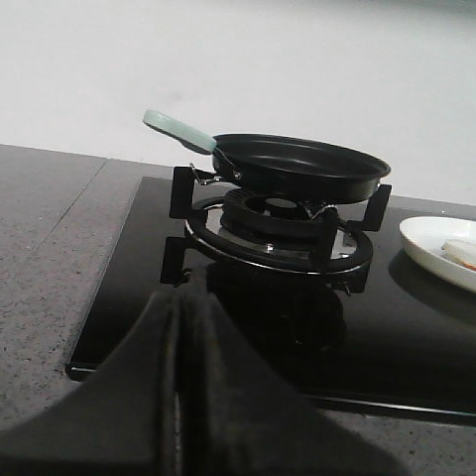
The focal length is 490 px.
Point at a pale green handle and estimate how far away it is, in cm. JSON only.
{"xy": [194, 139], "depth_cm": 36.7}
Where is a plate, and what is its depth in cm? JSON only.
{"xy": [423, 233], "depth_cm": 49.7}
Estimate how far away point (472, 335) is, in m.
0.339
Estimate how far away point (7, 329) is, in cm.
28.2
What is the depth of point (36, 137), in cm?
72.0
